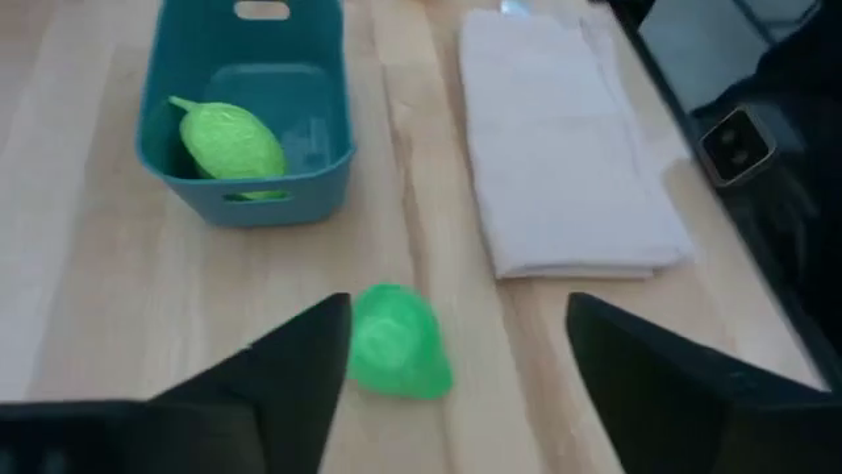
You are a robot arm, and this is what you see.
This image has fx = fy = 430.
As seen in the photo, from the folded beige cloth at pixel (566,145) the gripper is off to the left.
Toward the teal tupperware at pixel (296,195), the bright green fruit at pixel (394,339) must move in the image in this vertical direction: up.
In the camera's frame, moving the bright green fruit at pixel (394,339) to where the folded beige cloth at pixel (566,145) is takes 11.2 cm right, 10.9 cm up and 11.4 cm forward.
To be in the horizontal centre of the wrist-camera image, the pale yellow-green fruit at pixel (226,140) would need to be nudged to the right.
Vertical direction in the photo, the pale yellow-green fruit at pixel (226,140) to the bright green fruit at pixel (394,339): down.
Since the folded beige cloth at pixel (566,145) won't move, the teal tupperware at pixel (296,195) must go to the right in the image to meet it.
